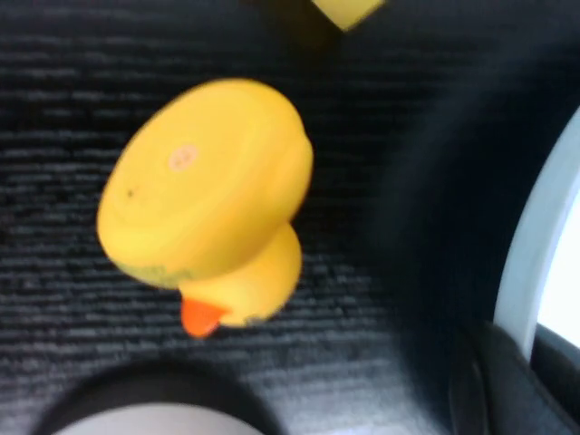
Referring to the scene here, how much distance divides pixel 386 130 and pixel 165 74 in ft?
0.218

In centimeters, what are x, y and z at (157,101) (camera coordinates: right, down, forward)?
(-3.6, -3.5, 15.4)

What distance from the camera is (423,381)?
174 mm

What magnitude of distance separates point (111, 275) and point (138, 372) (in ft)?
0.095

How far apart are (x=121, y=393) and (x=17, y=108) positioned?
0.084m

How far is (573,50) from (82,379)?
178 millimetres

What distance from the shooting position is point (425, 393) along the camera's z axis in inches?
6.86

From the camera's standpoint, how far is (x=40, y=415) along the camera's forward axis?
0.154 meters

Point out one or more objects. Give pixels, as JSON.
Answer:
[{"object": "duck", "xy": [209, 194]}]

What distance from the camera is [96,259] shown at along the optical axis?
0.155 m

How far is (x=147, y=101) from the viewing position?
154mm

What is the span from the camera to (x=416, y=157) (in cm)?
16.7

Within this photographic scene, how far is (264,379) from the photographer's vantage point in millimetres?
167

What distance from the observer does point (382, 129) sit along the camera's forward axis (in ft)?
0.541

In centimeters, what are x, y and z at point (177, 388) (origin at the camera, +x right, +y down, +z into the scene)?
(-3.2, 4.8, 16.1)
